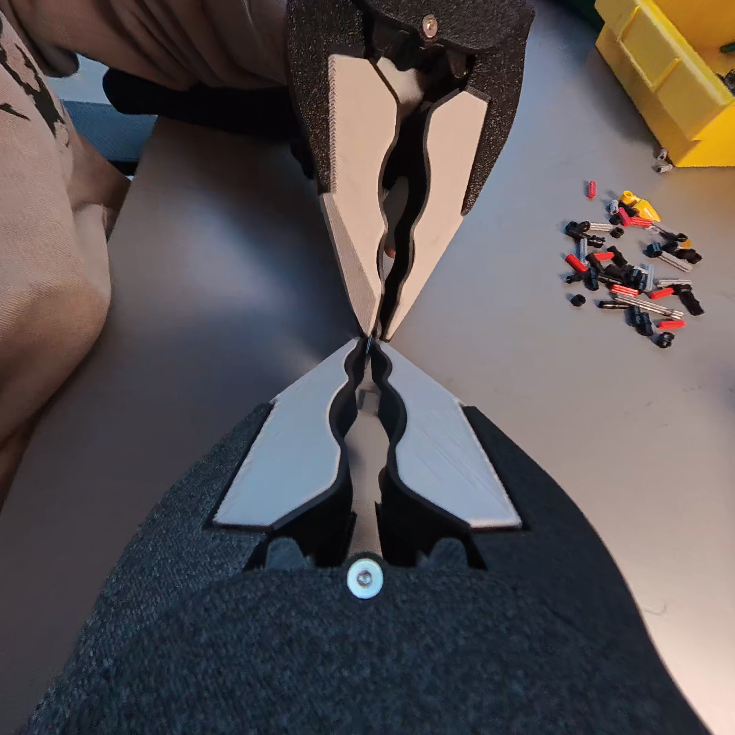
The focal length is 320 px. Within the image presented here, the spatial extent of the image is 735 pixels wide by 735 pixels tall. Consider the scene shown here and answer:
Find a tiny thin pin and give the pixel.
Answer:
(368,344)

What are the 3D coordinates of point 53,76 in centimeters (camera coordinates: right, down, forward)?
(-22.6, -20.9, 23.5)

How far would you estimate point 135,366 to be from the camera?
0.175 m

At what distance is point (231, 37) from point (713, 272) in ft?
1.175

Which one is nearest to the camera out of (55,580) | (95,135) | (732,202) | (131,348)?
(55,580)

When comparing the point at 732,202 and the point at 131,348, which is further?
the point at 732,202

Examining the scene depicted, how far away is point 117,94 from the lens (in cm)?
24.7

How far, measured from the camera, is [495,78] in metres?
0.124

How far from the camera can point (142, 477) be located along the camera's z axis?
0.505 ft

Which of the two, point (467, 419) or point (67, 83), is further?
point (67, 83)

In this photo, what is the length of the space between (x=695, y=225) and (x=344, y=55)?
299 millimetres

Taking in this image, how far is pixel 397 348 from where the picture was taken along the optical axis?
0.626 feet

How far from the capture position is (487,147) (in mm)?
132

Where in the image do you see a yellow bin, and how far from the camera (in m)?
(669, 80), 0.256 m

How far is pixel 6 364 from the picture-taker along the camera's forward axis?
5.72 inches

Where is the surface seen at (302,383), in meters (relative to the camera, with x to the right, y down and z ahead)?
(-0.021, 0.005, 0.104)

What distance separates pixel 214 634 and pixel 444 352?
16.8 centimetres

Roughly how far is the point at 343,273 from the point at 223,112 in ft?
0.677

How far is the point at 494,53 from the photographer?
0.399 feet
